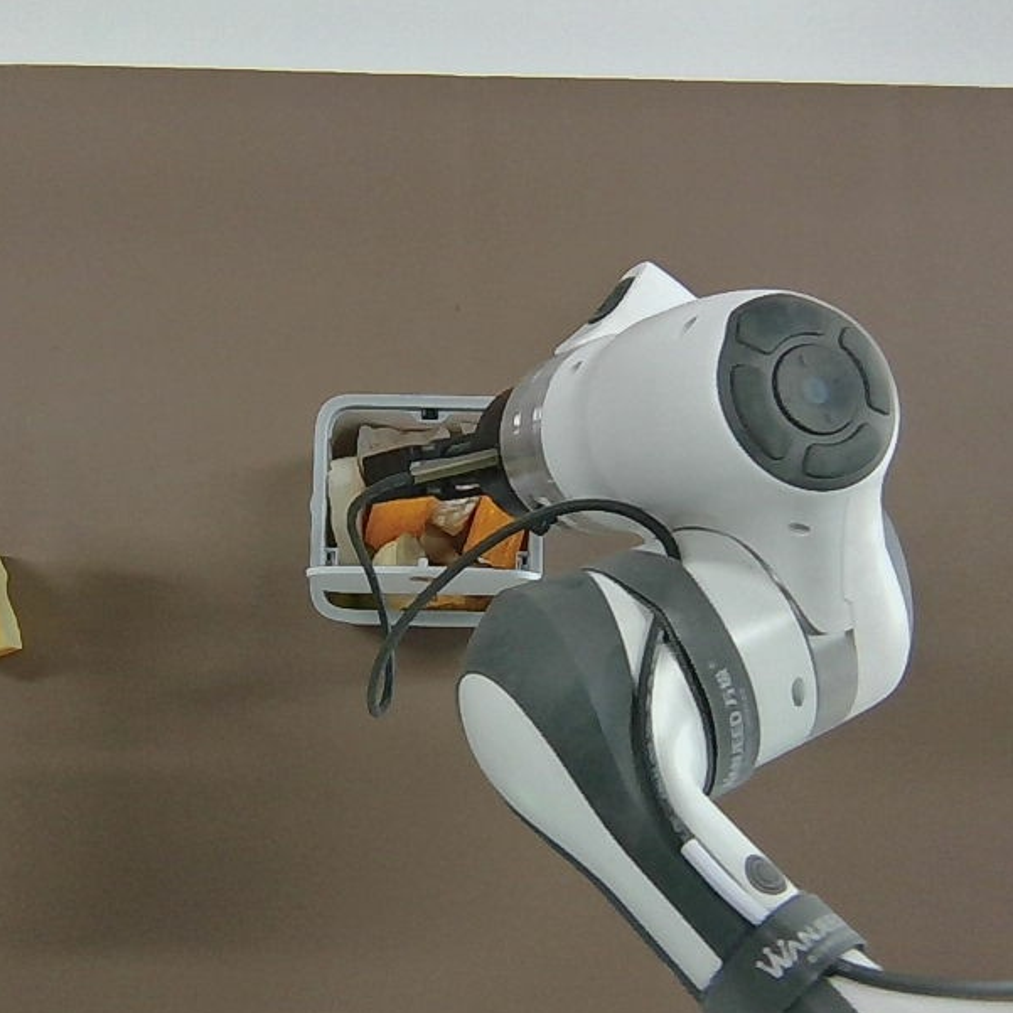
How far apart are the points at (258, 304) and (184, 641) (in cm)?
26.6
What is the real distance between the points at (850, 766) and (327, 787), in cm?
38.9
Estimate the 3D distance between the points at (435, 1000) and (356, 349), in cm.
48.7
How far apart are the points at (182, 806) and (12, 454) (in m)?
0.30
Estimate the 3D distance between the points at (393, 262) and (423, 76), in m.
0.16
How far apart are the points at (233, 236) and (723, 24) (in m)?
0.43
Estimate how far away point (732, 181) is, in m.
0.93
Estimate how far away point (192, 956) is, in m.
0.83
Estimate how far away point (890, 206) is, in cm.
92.3
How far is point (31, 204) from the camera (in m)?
0.91
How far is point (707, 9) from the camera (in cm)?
94.1
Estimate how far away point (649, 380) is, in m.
0.42
